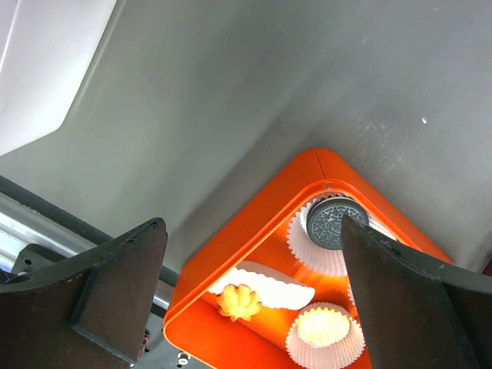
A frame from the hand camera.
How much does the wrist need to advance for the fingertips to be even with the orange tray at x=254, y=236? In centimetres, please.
1.5 cm.

